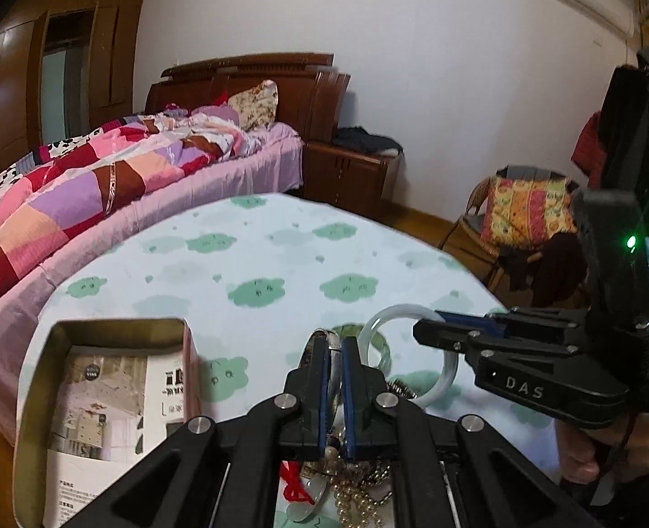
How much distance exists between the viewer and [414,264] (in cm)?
37.2

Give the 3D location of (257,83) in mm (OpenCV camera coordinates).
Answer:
(-469, -1255, 1604)

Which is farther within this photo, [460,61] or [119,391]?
[460,61]

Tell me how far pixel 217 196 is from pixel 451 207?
1513 mm

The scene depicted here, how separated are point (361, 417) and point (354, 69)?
2004 mm

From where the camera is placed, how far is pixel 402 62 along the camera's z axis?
1402mm

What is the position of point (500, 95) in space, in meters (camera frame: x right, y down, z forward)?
(1.097, -1.082, 1.266)

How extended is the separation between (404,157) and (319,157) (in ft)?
1.97

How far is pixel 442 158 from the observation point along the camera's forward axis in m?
1.64

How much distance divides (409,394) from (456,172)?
71.08 inches

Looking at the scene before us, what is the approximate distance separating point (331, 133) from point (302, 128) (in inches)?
7.61

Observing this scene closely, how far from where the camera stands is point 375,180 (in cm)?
150.4

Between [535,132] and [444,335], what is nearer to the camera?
[444,335]

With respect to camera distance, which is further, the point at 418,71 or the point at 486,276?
the point at 418,71

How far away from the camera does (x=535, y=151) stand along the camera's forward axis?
1.34 m

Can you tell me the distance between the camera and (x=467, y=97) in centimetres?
136.5

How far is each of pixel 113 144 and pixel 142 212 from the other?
0.50m

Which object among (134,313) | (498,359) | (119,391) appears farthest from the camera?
(134,313)

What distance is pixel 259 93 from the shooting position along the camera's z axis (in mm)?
1530

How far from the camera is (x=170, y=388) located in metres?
0.19

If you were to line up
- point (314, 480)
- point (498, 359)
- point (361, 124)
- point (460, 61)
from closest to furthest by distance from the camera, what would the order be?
1. point (498, 359)
2. point (314, 480)
3. point (460, 61)
4. point (361, 124)

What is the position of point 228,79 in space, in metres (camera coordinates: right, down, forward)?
(-0.737, -1.403, 1.692)

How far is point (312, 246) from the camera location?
38.4 centimetres
